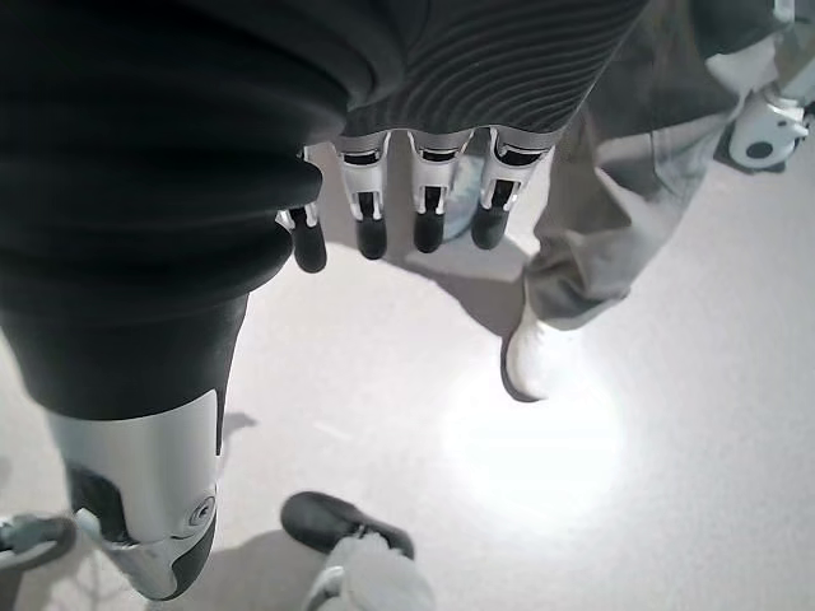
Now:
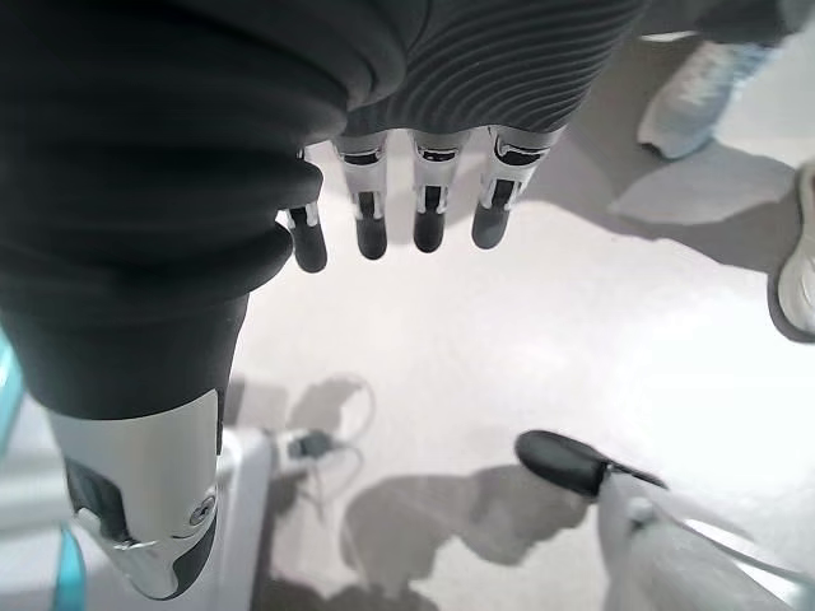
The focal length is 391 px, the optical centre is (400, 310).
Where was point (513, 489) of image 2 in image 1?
[272, 559]
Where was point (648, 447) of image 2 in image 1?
[401, 502]
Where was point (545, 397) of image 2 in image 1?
[316, 456]
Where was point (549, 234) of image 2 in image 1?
[335, 294]
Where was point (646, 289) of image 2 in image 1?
[410, 352]
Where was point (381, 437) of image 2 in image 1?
hidden
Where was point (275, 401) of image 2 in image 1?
out of view
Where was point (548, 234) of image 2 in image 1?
[334, 294]
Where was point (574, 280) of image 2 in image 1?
[353, 340]
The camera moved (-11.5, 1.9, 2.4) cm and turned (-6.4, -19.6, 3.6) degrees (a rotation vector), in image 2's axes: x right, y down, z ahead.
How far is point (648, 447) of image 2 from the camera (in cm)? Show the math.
Same point in image 1: (401, 502)
Lens distortion: small
With the camera's turn undone = (401, 502) rotated by (6.4, 19.6, -3.6) degrees = (548, 456)
Disparity in x = 548 − 648 = -100 px
Pixels from centre = 548 − 400 = 148 px
Depth = (focal length × move right − pixels from centre × move ahead) / disparity = (391 × (-11.5) − 148 × 2.4) / (-100) = (-4496.5 − 355.2) / (-100) = -4851.7 / (-100) = 48.5 cm
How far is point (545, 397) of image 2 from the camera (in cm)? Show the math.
Same point in image 1: (316, 456)
Lens distortion: small
With the camera's turn undone = (316, 456) rotated by (6.4, 19.6, -3.6) degrees = (459, 407)
Disparity in x = 459 − 545 = -86 px
Pixels from centre = 459 − 400 = 59 px
Depth = (focal length × move right − pixels from centre × move ahead) / disparity = (391 × (-11.5) − 59 × 2.4) / (-86) = (-4496.5 − 141.6) / (-86) = -4638.1 / (-86) = 53.9 cm
